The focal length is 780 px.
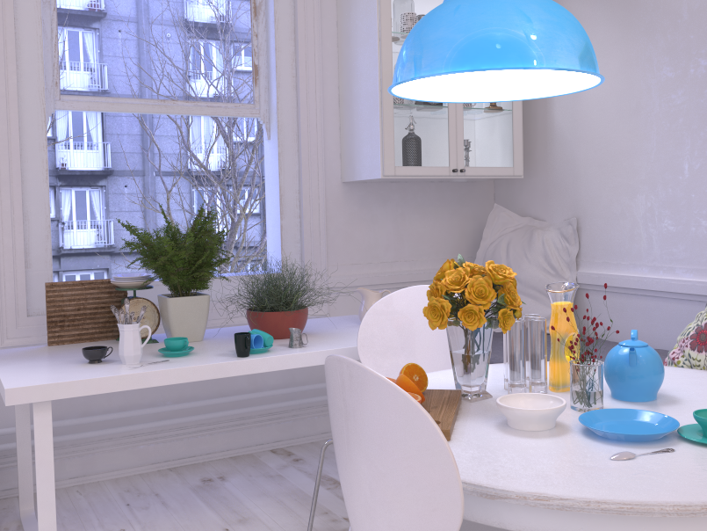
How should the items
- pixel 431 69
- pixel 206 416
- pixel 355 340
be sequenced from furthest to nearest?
1. pixel 206 416
2. pixel 355 340
3. pixel 431 69

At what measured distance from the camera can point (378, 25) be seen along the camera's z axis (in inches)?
135

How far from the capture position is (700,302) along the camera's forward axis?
10.3ft

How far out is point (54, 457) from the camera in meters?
3.24

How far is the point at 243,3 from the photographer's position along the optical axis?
12.1 feet

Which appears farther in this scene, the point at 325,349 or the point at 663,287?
the point at 663,287

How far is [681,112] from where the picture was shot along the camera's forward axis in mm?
3160

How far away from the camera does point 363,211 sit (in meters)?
3.88

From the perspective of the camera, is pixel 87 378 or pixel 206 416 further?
pixel 206 416

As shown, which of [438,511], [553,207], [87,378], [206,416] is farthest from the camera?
[553,207]

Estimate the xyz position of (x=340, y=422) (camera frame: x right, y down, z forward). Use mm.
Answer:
(-23, 278, 1391)

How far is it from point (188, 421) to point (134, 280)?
2.75 ft

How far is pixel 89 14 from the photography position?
3.37m

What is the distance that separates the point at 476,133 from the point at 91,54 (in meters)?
1.78

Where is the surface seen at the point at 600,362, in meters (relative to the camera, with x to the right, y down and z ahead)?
(0.57, 0.22, 1.78)

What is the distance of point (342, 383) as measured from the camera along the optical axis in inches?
53.6

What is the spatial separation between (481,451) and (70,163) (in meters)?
5.64

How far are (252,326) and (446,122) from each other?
138 centimetres

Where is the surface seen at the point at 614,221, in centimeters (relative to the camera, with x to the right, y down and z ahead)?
(119, -20, 352)

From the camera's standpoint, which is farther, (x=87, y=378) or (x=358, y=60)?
(x=358, y=60)

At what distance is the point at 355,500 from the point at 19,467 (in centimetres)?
197

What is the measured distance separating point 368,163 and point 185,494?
5.31 feet

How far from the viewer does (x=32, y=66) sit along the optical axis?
317cm
